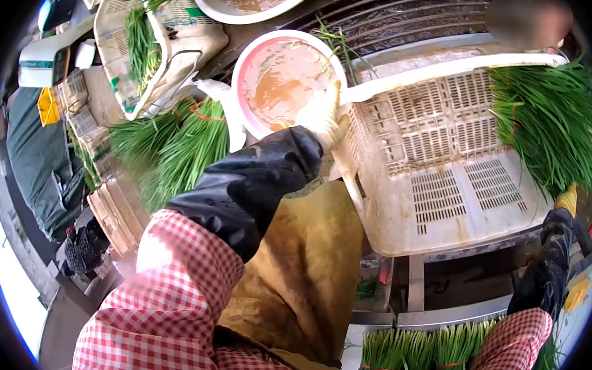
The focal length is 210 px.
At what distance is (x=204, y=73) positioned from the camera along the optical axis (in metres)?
0.809

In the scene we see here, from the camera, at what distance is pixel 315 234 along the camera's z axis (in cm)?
44.1

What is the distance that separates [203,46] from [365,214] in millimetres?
743

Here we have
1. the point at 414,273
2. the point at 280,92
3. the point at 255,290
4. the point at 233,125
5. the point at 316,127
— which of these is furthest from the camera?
the point at 233,125

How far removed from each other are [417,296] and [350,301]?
0.274 meters

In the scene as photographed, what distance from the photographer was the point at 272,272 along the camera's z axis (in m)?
0.398

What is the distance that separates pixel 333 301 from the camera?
0.349 metres

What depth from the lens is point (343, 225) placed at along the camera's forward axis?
0.421 meters

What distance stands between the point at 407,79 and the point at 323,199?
1.047 feet

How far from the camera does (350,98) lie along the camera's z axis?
1.089 ft

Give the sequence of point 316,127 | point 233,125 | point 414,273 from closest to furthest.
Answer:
point 316,127 < point 414,273 < point 233,125

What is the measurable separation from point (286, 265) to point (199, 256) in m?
0.248

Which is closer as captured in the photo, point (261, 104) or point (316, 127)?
point (316, 127)

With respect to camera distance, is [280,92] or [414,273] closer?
[414,273]

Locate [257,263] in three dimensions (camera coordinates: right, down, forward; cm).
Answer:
(-8.7, 17.5, 43.6)

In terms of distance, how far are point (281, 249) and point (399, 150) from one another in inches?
22.36

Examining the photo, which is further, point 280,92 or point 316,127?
point 280,92

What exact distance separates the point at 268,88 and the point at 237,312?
2.134 feet

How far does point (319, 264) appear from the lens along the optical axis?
389 millimetres

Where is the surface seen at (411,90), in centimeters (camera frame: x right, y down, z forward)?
(37.5, -31.1, 54.4)

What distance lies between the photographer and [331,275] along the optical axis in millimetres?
374

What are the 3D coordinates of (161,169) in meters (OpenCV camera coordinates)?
(-0.616, -0.073, 0.800)

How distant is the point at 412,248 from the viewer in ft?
1.666
